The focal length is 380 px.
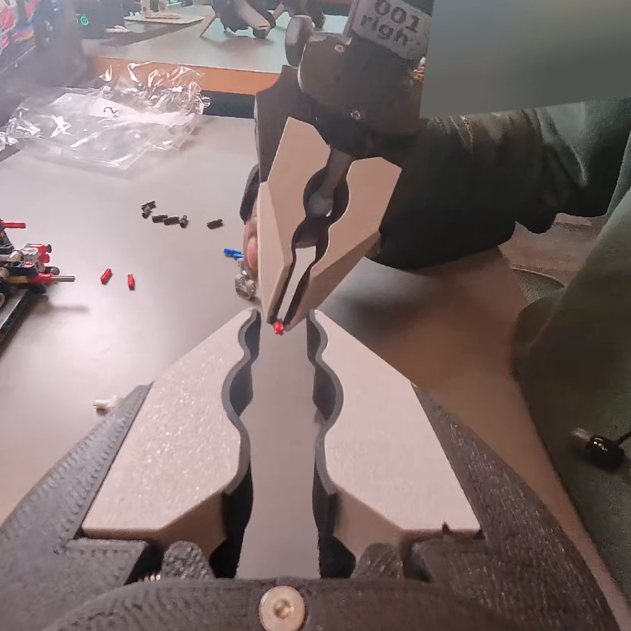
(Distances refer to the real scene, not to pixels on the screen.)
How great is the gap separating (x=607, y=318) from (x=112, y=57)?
28.80 inches

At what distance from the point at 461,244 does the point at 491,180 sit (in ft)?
0.193

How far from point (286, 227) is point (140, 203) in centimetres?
29.4

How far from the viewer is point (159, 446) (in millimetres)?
74

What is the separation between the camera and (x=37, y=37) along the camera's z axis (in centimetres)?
52.5

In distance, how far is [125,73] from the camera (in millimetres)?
602

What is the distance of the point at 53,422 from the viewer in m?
0.196

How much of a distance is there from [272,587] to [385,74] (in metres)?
0.239

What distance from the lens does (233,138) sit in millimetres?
581

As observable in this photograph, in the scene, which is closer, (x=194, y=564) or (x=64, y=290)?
(x=194, y=564)

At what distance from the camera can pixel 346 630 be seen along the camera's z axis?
0.045 m

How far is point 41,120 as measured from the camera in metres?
0.499

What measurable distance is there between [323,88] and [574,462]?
23.4 cm

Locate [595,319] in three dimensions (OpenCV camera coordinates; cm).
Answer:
(16.3, 0.4, 24.2)

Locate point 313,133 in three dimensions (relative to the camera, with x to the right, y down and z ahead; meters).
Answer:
(-0.003, -0.088, 0.199)

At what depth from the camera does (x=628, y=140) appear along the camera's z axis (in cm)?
30.5

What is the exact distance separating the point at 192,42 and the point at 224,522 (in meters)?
0.976

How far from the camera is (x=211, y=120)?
63.7cm

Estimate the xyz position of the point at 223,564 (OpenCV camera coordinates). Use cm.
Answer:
(-4.1, 10.9, 15.4)

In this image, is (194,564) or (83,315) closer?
(194,564)
